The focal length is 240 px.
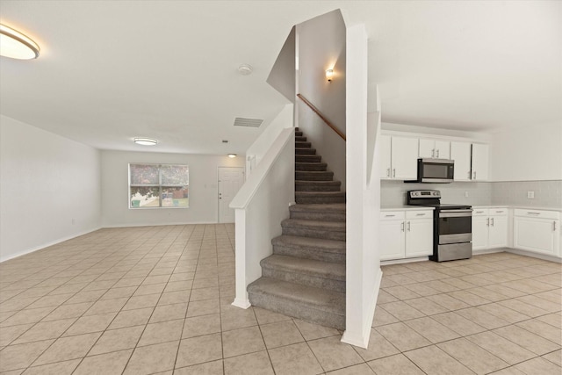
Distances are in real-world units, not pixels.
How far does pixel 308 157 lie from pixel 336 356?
3.47 m

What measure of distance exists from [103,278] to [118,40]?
301 cm

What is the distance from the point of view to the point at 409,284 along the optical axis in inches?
122

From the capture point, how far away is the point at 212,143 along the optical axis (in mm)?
6488

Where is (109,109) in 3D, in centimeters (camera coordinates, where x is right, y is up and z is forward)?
(-261, 119, 366)

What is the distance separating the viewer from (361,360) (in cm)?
171

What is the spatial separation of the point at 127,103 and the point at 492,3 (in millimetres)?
3986

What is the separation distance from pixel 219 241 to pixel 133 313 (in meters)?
3.25

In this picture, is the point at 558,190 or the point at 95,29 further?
the point at 558,190

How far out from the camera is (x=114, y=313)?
7.78 feet

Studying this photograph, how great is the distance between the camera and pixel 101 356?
5.82ft

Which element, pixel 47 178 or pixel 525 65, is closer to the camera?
pixel 525 65

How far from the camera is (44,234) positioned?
16.5 ft

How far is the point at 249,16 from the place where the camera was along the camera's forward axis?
5.47 ft

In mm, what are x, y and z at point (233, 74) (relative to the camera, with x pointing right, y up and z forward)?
(-510, 1207, 2561)

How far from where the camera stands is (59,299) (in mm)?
2666

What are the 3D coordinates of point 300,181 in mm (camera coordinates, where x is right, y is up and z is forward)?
(330, 103, 4020)

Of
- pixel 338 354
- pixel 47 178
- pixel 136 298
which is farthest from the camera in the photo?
pixel 47 178

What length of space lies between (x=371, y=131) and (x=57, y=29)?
2.97 m

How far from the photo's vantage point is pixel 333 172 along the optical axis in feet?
14.4

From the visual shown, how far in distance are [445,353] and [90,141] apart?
26.0ft

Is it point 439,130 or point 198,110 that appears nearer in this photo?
point 198,110

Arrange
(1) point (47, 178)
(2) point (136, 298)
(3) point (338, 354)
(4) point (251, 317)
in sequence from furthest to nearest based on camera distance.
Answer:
(1) point (47, 178), (2) point (136, 298), (4) point (251, 317), (3) point (338, 354)
